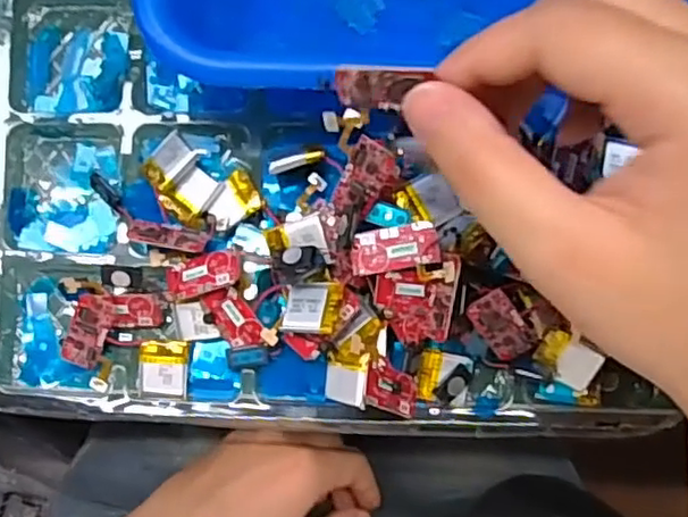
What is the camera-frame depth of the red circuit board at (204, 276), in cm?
25.8
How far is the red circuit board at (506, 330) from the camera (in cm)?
24.9
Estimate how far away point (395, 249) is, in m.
0.238
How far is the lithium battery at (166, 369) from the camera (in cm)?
26.8
